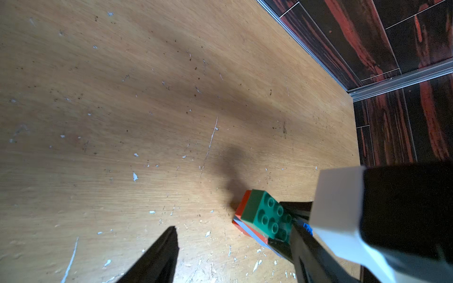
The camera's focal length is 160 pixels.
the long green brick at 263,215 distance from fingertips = 0.08 meters.
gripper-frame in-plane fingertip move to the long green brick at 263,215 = Right 0.03 meters; down 0.05 meters.
